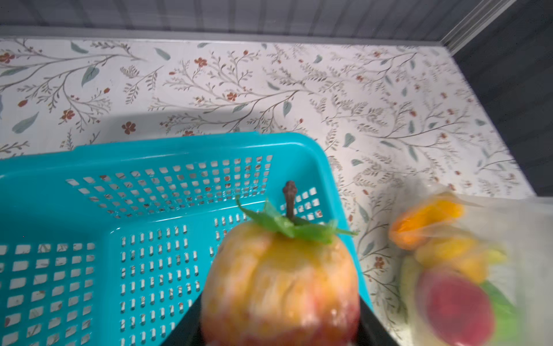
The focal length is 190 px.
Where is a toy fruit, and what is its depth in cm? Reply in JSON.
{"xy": [281, 296], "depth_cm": 5.6}
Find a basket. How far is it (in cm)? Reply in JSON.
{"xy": [118, 216], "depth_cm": 20.6}
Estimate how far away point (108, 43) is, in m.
0.29
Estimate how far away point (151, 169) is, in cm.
16.2
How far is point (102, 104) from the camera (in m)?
0.26
